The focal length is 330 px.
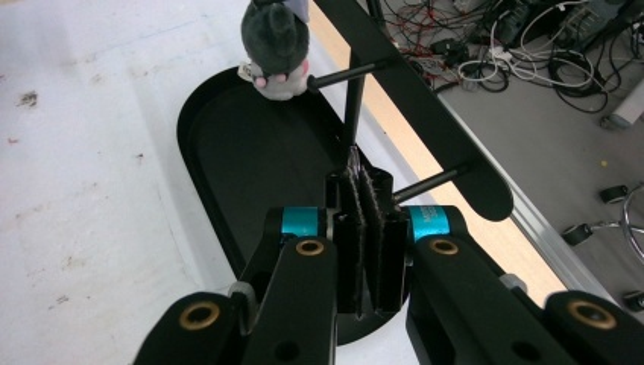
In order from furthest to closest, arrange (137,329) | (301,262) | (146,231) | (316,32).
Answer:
(316,32) → (146,231) → (137,329) → (301,262)

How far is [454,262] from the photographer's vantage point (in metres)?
0.07

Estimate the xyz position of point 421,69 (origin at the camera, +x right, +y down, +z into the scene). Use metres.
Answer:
(0.388, -0.439, 1.284)

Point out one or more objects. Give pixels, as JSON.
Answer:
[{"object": "thin metal ring", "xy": [353, 160]}]

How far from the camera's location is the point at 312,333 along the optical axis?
5.0cm

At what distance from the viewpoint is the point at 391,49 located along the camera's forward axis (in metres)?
0.16

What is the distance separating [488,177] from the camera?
0.435ft

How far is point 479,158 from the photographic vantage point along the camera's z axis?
0.438 feet

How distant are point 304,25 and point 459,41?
4.221 feet

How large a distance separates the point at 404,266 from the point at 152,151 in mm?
335

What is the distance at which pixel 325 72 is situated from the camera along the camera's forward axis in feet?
1.31

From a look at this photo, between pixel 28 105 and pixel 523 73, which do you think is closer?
pixel 28 105

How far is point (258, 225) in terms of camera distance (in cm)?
31.6

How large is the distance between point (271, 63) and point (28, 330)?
0.976 ft

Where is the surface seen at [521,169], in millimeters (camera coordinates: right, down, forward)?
(684, -42, 1125)

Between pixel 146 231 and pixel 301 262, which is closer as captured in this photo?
pixel 301 262

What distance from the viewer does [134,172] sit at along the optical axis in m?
0.34

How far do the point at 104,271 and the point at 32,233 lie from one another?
0.08m
